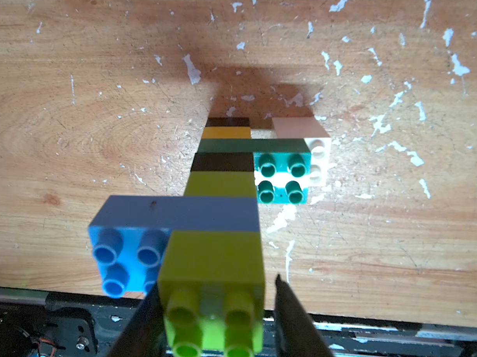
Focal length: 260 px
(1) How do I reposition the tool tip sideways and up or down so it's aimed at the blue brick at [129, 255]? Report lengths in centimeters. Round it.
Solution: 3 cm to the left and 2 cm up
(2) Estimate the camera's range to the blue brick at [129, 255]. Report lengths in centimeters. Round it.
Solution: 9 cm
